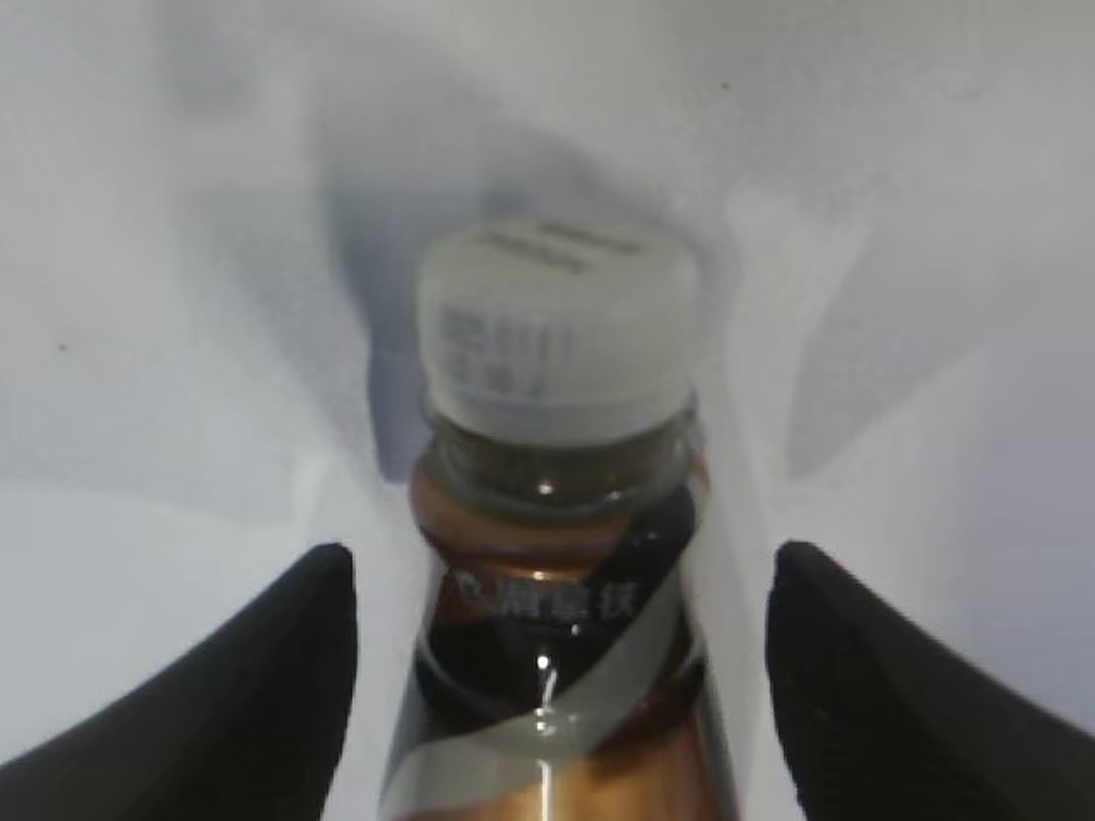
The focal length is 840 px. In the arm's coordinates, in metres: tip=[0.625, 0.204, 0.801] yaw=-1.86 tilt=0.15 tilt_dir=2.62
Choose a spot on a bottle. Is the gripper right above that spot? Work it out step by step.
Bottle: pixel (558, 667)
Going straight down, the gripper lands at: (563, 604)
Error right in the image ≈ 0.000 m
Error up in the image ≈ 0.011 m (measured parallel to the ground, though from here the point appears below the landing spot)
Image right, in the arm's axes = (cos(yaw), sin(yaw)) = (cos(-1.86), sin(-1.86)) = (-0.285, -0.958)
Image up, in the arm's axes = (-sin(yaw), cos(yaw)) = (0.958, -0.285)
Move = error right * image right + error up * image up = 0.000 * (-0.285, -0.958) + 0.011 * (0.958, -0.285) = (0.011, -0.003) m
Goal = tip + move = (0.625, 0.204) + (0.011, -0.003) = (0.636, 0.201) m
Length of the move = sqrt(0.011^2 + (-0.003)^2) = 0.011 m
Lined up (within 0.02 m)? 0.011 < 0.02, so yes
